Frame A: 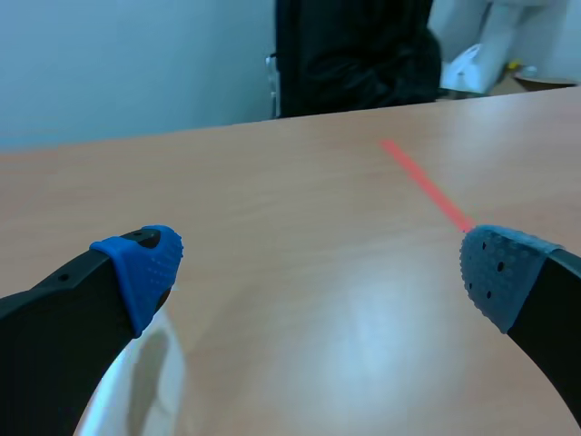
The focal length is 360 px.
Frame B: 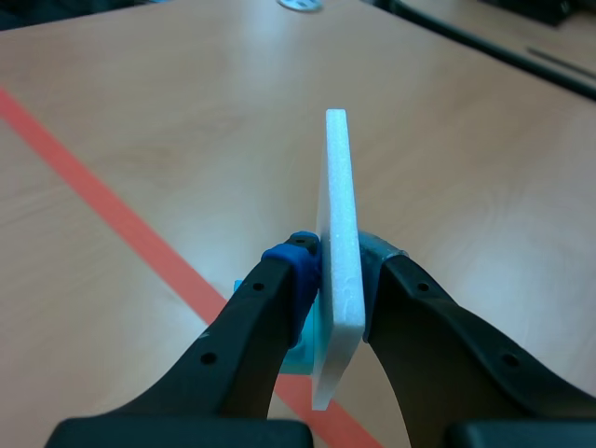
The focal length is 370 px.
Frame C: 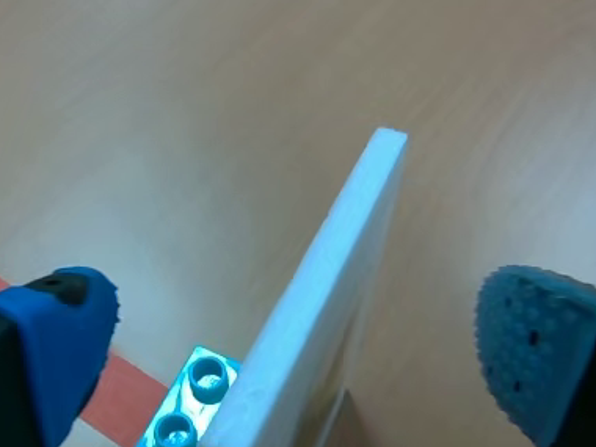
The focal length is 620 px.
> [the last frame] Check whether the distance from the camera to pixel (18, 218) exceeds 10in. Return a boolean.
False
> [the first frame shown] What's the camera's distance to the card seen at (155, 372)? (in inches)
9.6
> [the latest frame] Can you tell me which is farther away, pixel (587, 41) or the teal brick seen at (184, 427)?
pixel (587, 41)
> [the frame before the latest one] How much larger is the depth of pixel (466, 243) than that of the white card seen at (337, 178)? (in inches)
7.0
